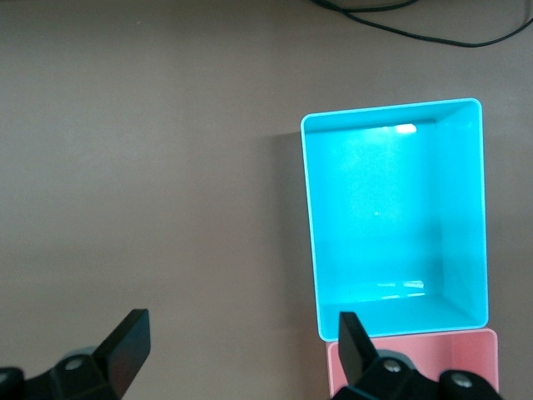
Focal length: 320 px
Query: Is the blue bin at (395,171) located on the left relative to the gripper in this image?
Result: No
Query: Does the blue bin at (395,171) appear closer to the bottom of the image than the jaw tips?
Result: No
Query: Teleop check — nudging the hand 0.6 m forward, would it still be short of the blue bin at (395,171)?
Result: No
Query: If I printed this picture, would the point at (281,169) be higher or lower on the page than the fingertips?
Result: Higher
